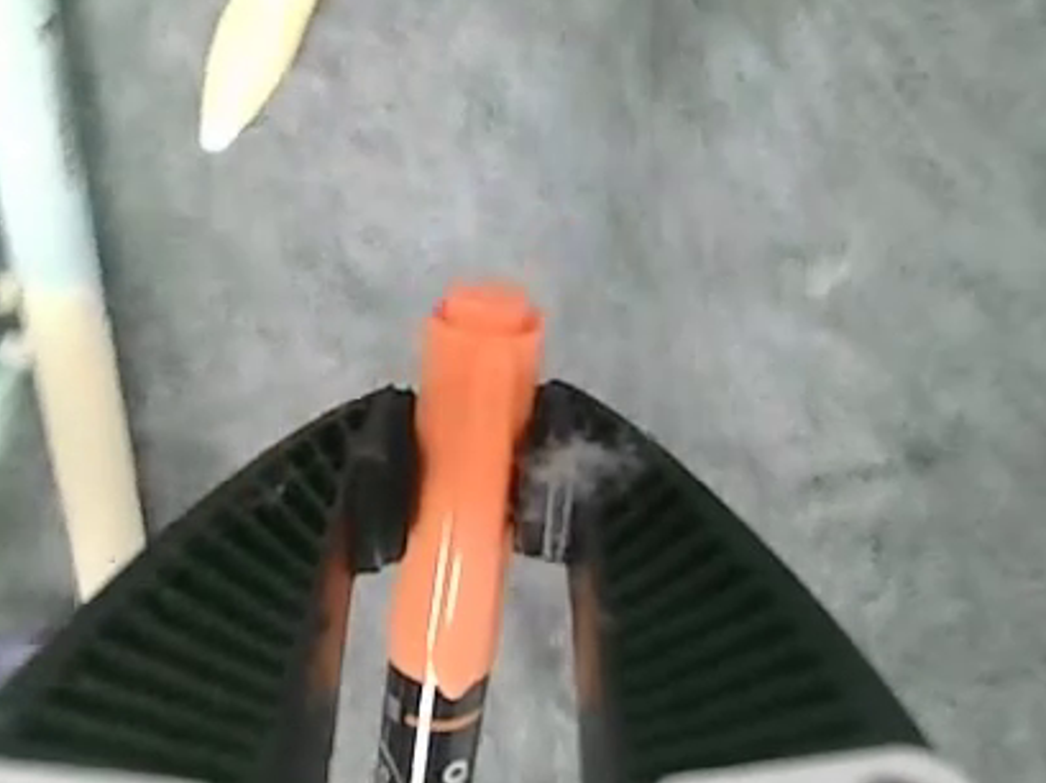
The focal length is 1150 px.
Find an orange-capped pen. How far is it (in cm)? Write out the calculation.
Position in the image: (482, 356)
Endpoints: (403, 561), (502, 575)
Apparent size = sqrt((502 - 403)^2 + (575 - 561)^2) = 100 px
Physical size: about 1.1 cm
Distance = focal length * physical size / apparent size = 1150 * 1.1 / 100 = 12.7 cm
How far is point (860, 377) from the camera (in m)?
0.196
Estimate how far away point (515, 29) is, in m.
0.171
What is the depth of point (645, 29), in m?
0.171
